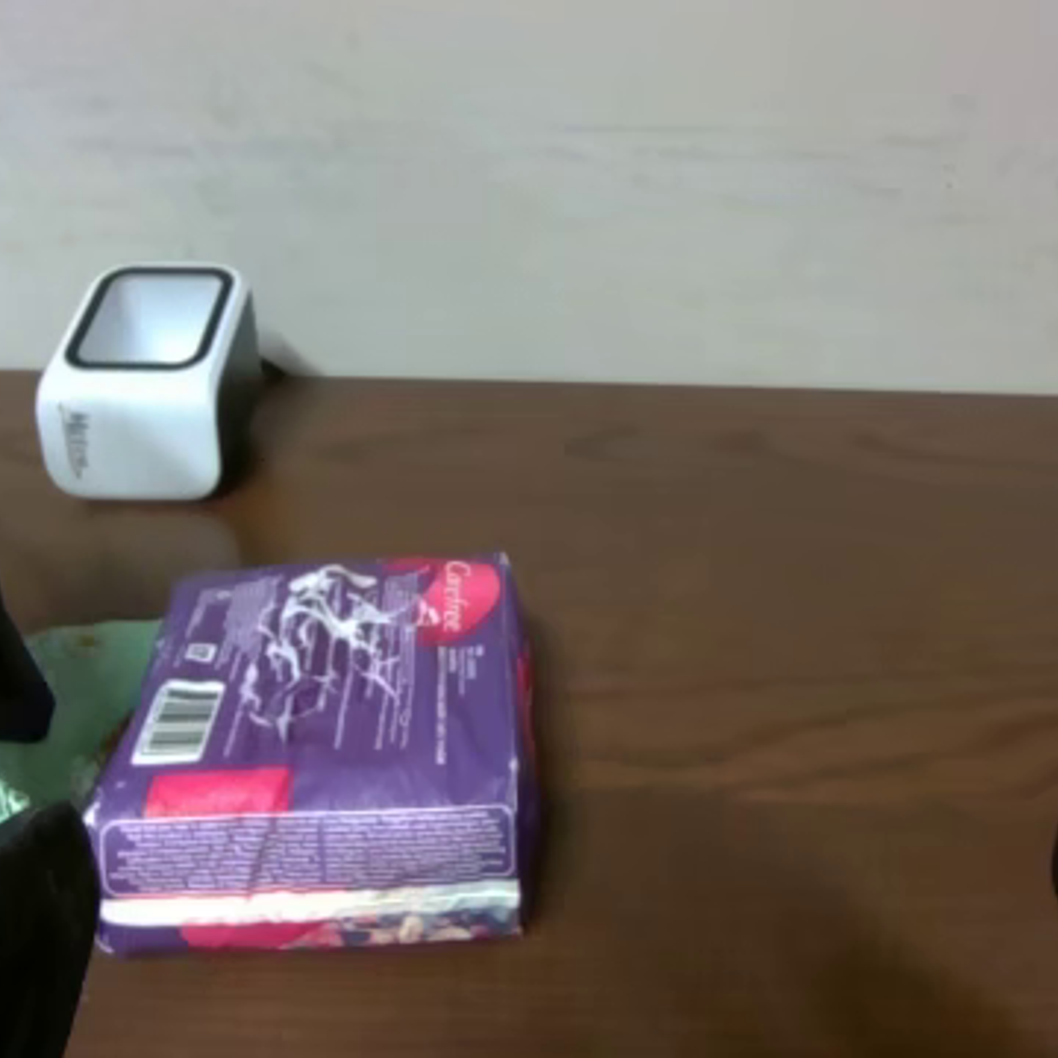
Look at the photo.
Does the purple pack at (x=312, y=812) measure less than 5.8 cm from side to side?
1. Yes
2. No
2

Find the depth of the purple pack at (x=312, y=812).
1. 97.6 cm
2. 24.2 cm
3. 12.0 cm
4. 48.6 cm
2

